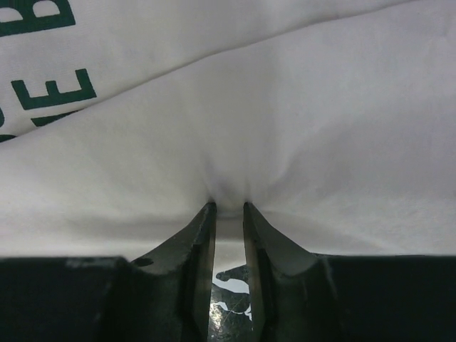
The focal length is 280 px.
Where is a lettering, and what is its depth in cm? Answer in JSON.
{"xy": [55, 97], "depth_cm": 11.9}
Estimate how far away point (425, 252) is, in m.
0.161
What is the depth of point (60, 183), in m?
0.133
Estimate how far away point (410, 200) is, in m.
0.146
